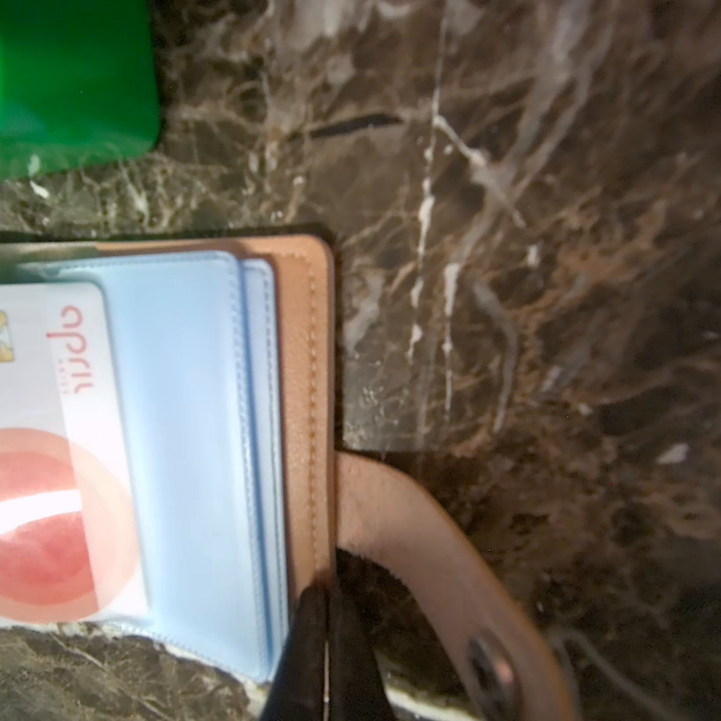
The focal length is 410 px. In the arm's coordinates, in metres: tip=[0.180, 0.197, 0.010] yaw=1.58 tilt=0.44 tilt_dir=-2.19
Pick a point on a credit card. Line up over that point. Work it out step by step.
Credit card: at (11, 386)
Going straight down, the gripper lands at: (328, 593)
Offset right in the picture ≈ -0.066 m
Offset up in the picture ≈ 0.048 m
Picture right, in the arm's axes = (cos(yaw), sin(yaw)) = (cos(1.58), sin(1.58)) = (-0.009, 1.000)
Picture up, in the arm's axes = (-sin(yaw), cos(yaw)) = (-1.000, -0.009)
Move = offset right · picture right + offset up · picture up = -0.066 · (-0.009, 1.000) + 0.048 · (-1.000, -0.009) = (-0.047, -0.066) m
New position = tip + move = (0.180, 0.197) + (-0.047, -0.066) = (0.133, 0.131) m
Length of the move = √((-0.047)² + (-0.066)²) = 0.081 m
Lined up before the move (within 0.02 m)? 0.081 ≥ 0.02, so no
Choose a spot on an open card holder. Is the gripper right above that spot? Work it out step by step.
Open card holder: at (304, 351)
Going straight down, the gripper lands at: (328, 593)
Offset right in the picture ≈ -0.002 m
Offset up in the picture ≈ 0.056 m
Picture right, in the arm's axes = (cos(yaw), sin(yaw)) = (cos(1.58), sin(1.58)) = (-0.009, 1.000)
Picture up, in the arm's axes = (-sin(yaw), cos(yaw)) = (-1.000, -0.009)
Move = offset right · picture right + offset up · picture up = -0.002 · (-0.009, 1.000) + 0.056 · (-1.000, -0.009) = (-0.056, -0.003) m
New position = tip + move = (0.180, 0.197) + (-0.056, -0.003) = (0.124, 0.194) m
Length of the move = √((-0.056)² + (-0.003)²) = 0.056 m
Lined up (within 0.02 m)? 0.056 ≥ 0.02, so no
